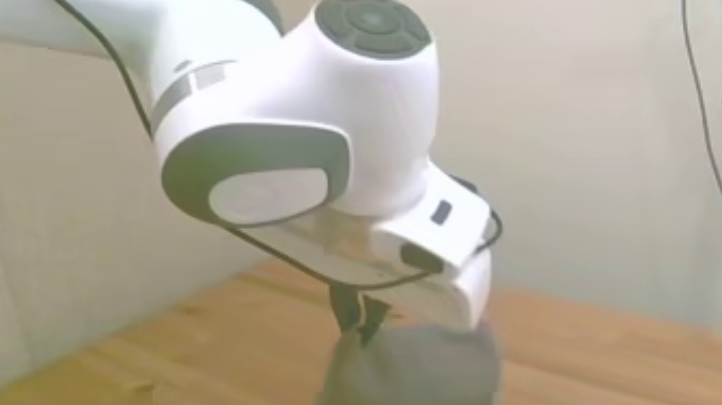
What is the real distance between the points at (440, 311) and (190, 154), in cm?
24.8
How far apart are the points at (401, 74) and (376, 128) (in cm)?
3.8
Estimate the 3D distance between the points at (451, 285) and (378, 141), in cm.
14.7
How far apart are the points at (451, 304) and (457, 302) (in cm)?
0.9
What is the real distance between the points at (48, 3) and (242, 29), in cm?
11.3
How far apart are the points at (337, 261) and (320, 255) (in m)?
0.015
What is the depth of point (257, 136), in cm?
47.9
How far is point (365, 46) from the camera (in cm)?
48.1
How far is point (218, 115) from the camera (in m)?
0.480
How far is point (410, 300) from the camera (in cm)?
64.6
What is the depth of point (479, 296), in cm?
61.9
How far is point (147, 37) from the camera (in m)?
0.546
